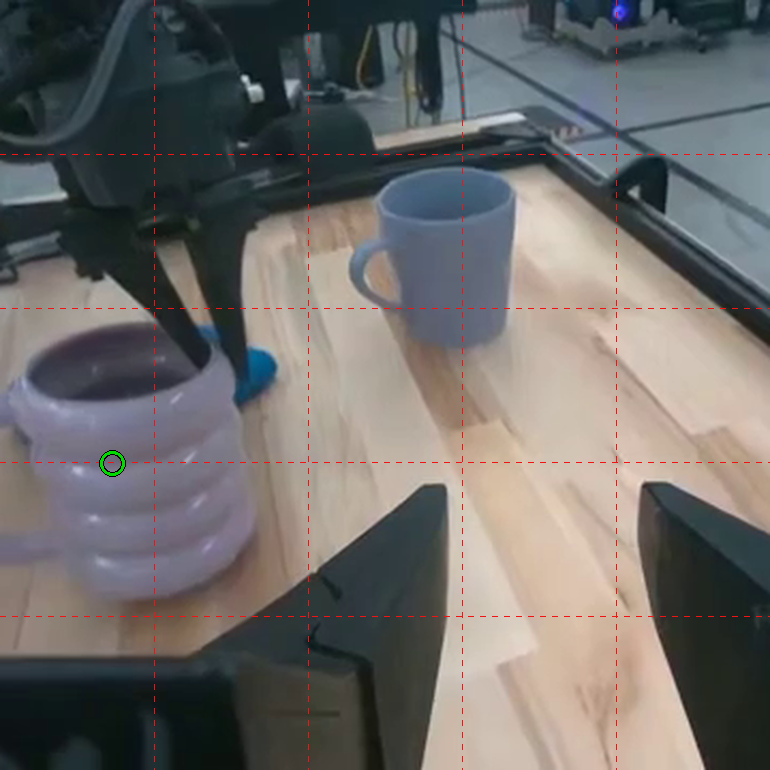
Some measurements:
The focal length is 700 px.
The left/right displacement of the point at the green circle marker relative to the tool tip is 6.1 inches left.
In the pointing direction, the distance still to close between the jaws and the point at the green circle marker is 5.9 inches.
